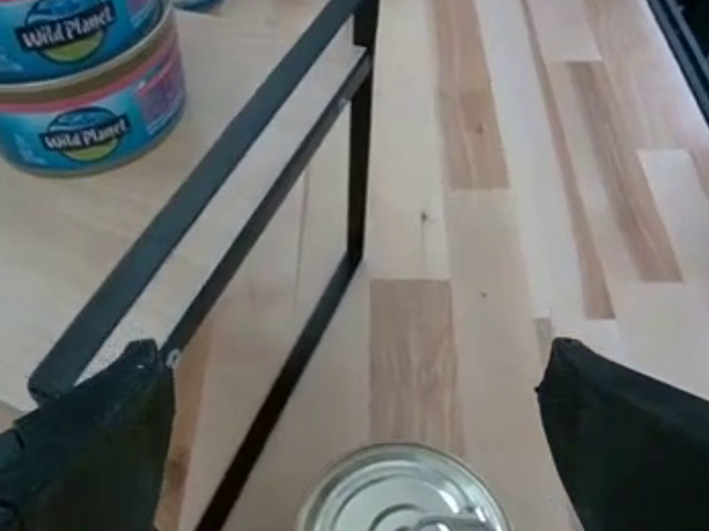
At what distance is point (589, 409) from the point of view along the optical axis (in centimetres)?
9.3

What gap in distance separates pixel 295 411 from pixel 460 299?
0.116m

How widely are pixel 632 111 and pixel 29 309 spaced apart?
0.434 m

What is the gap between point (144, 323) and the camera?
0.195 meters

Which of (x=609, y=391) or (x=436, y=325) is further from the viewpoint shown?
(x=436, y=325)

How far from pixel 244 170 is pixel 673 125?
1.185ft

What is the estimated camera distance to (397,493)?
10.71 inches

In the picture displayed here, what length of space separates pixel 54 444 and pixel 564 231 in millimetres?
386

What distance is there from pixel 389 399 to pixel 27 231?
0.199 metres

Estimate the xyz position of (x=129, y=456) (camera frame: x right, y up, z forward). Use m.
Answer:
(-0.029, -0.024, 0.082)

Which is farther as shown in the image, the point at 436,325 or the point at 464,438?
the point at 436,325

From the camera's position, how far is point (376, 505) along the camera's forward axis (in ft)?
0.885

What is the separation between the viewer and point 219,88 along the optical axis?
0.883 ft

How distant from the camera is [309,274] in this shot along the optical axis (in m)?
0.398

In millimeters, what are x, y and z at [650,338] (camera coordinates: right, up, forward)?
(158, -39, 370)

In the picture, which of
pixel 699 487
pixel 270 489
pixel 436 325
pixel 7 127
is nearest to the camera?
pixel 699 487

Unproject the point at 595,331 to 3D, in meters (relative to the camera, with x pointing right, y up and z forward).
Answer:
(0.130, -0.036, 0.373)

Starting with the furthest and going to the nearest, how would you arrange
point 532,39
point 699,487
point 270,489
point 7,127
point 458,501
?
1. point 532,39
2. point 270,489
3. point 458,501
4. point 7,127
5. point 699,487

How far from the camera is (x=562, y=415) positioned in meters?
0.101

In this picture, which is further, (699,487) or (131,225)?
(131,225)

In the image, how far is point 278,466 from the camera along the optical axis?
0.324 metres

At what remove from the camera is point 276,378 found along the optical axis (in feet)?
1.159

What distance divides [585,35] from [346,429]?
391mm
